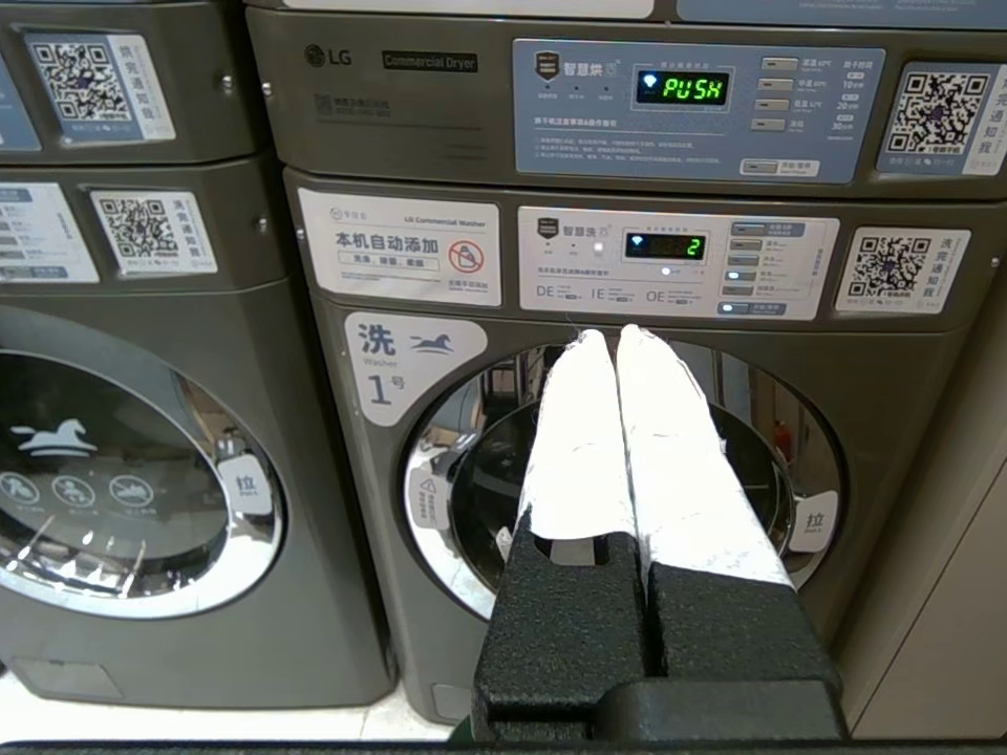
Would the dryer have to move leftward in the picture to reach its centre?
No
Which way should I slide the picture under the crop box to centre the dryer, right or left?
Right
